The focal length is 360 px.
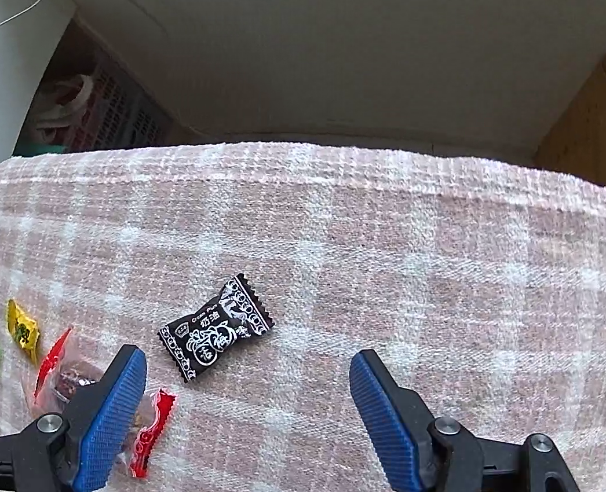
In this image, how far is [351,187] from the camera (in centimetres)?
16.2

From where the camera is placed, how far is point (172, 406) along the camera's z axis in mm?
154

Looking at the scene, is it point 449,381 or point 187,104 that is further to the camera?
point 187,104

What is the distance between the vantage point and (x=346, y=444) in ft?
0.455

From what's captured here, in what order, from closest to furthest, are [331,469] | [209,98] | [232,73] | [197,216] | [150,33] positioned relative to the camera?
[331,469] → [197,216] → [150,33] → [232,73] → [209,98]

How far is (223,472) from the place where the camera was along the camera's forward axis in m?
0.143

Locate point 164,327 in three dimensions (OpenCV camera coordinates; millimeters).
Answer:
(-64, 38, 155)

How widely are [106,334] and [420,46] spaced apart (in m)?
0.619

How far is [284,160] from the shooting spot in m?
0.173

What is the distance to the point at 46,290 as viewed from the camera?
180 mm

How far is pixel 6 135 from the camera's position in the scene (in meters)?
0.380

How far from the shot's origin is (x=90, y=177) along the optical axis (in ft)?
0.625

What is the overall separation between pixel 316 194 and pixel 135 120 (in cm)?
74.7

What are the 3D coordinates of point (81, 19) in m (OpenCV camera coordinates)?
(-0.397, -0.447, 0.483)

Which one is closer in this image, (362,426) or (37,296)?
(362,426)

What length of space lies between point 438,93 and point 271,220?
0.635m

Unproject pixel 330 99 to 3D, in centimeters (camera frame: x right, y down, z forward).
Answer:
(6.8, -31.6, 73.0)

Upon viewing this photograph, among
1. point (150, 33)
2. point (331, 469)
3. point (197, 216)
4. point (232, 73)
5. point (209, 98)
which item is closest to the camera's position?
point (331, 469)

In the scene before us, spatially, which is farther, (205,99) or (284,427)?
(205,99)

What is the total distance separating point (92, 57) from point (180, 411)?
721 millimetres

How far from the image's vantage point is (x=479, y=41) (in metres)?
0.481

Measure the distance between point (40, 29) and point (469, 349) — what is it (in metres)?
0.688

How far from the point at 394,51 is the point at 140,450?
2.147 ft
